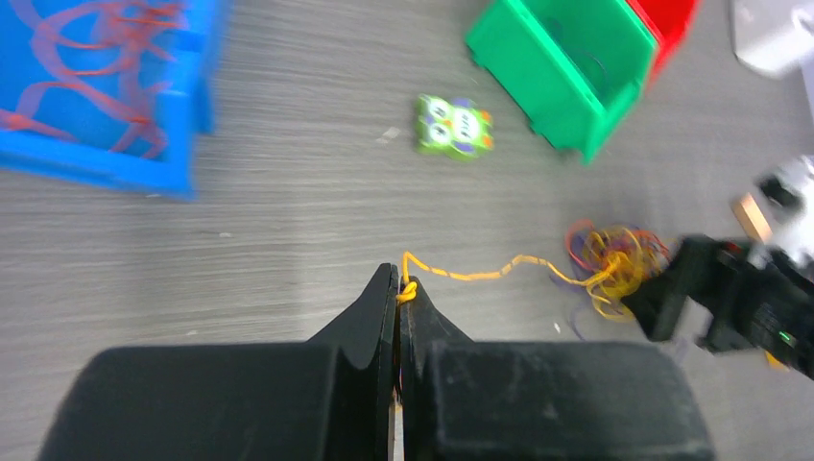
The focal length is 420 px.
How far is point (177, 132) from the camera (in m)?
0.22
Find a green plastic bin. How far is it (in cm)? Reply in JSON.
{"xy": [586, 95], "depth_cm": 35.9}
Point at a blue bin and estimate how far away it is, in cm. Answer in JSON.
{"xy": [83, 160], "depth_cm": 23.7}
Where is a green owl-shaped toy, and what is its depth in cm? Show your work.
Location: (453, 125)
Edges: (416, 124), (489, 132)
Span in the image = √((489 - 416)² + (132 - 124)²) = 73 px
True span ≈ 7.0 cm
Distance = focal length × true span / span in the image = 420 × 7.0 / 73 = 40.3 cm
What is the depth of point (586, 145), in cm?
38.8
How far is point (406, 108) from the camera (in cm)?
37.9
